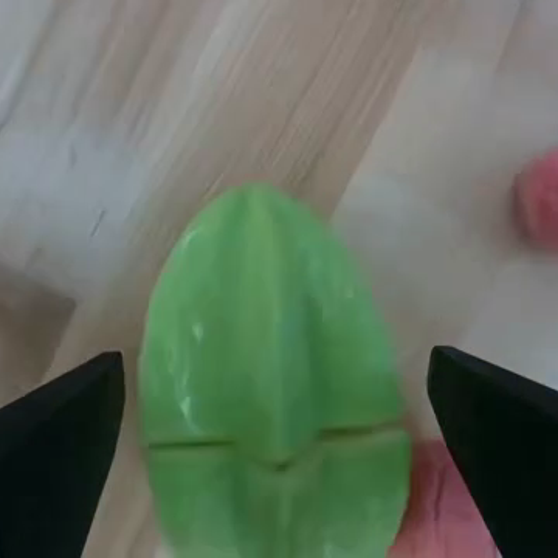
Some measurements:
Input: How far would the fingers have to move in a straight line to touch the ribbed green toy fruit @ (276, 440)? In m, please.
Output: About 0.027m straight-line.
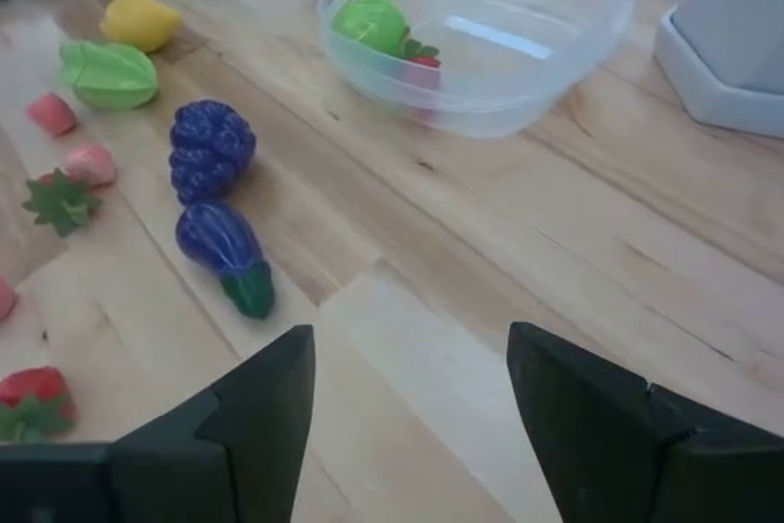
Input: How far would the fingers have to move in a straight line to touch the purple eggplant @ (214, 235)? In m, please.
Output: About 0.164m straight-line.
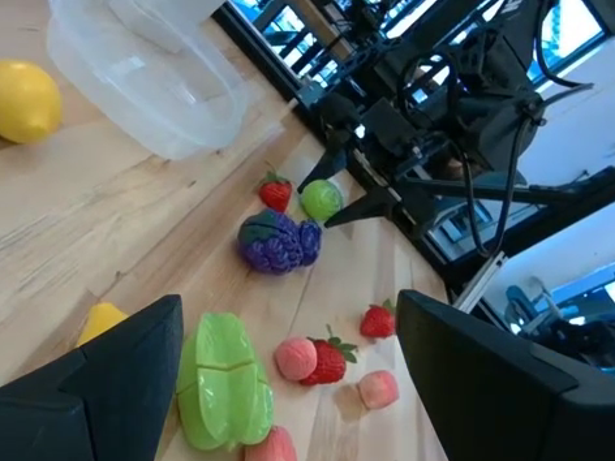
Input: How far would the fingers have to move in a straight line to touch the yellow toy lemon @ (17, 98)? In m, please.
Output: About 0.197m straight-line.
